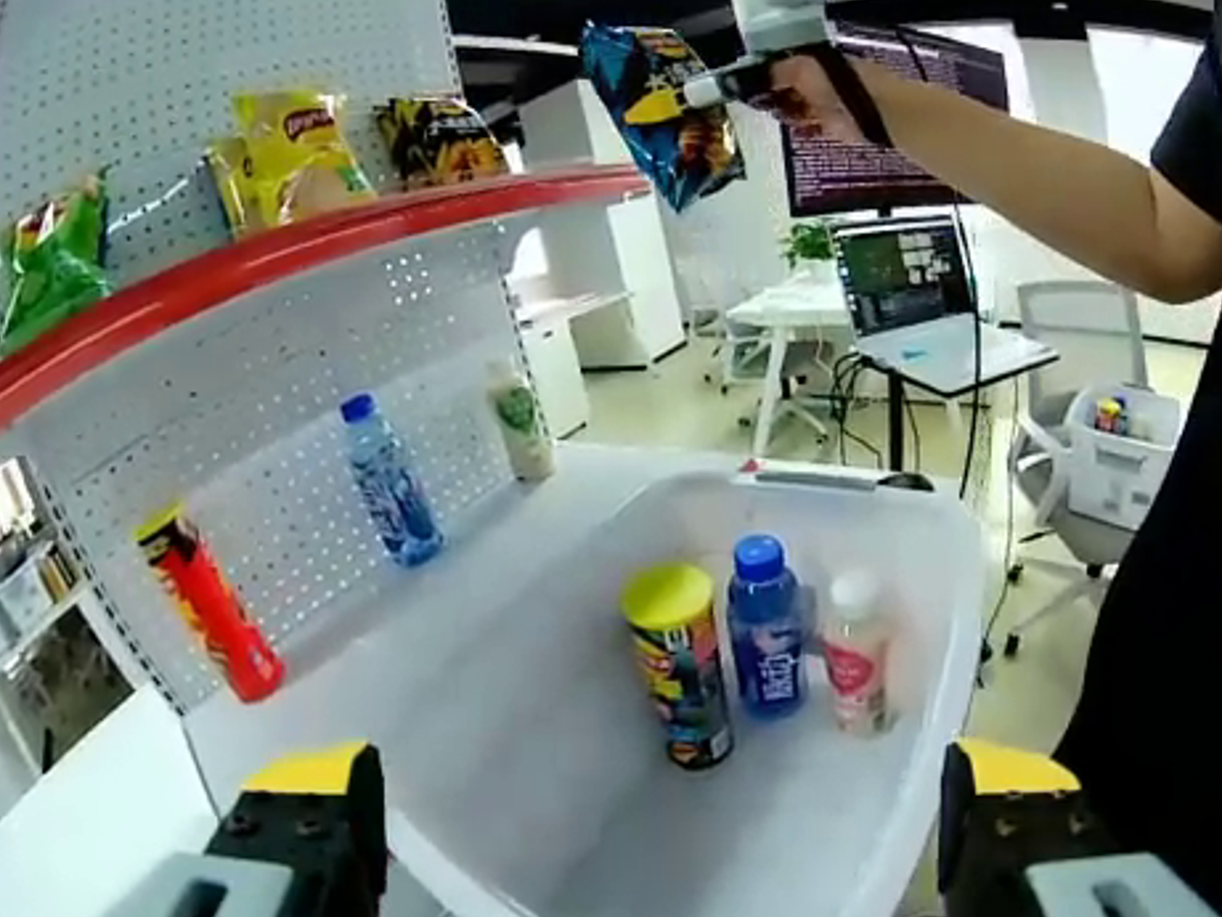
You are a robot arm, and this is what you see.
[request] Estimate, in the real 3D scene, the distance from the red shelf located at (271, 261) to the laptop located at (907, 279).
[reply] ~41.4 inches
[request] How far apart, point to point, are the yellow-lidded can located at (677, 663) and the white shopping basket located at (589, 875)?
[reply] ~8.6 inches
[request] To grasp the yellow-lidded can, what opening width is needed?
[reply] ~2.4 inches
